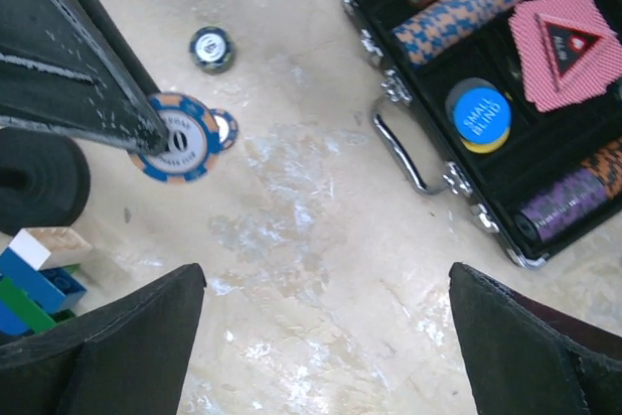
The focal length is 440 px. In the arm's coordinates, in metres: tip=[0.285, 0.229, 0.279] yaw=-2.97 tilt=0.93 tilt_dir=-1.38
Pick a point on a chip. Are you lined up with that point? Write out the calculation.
Chip: at (179, 166)
Where the gripper would land if lowered straight down: (330, 280)
Error right in the image ≈ -0.064 m
Error up in the image ≈ 0.054 m
Image right, in the arm's axes = (cos(yaw), sin(yaw)) = (cos(-2.97), sin(-2.97)) = (-0.985, -0.171)
Image up, in the arm's axes = (-sin(yaw), cos(yaw)) = (0.171, -0.985)
Move = error right * image right + error up * image up = -0.064 * (-0.985, -0.171) + 0.054 * (0.171, -0.985) = (0.072, -0.042) m
Goal = tip + move = (0.285, 0.229) + (0.072, -0.042) = (0.357, 0.187) m
Length of the move = sqrt(0.072^2 + (-0.042)^2) = 0.083 m
Lined up (within 0.02 m)? 0.083 >= 0.02, so no
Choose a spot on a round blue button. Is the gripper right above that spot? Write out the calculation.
Round blue button: at (481, 109)
Where the gripper would land if lowered straight down: (330, 280)
Error right in the image ≈ 0.134 m
Error up in the image ≈ 0.151 m
Image right, in the arm's axes = (cos(yaw), sin(yaw)) = (cos(-2.97), sin(-2.97)) = (-0.985, -0.171)
Image up, in the arm's axes = (-sin(yaw), cos(yaw)) = (0.171, -0.985)
Move = error right * image right + error up * image up = 0.134 * (-0.985, -0.171) + 0.151 * (0.171, -0.985) = (-0.106, -0.172) m
Goal = tip + move = (0.285, 0.229) + (-0.106, -0.172) = (0.179, 0.057) m
Length of the move = sqrt((-0.106)^2 + (-0.172)^2) = 0.202 m
Lined up (within 0.02 m)? 0.202 >= 0.02, so no
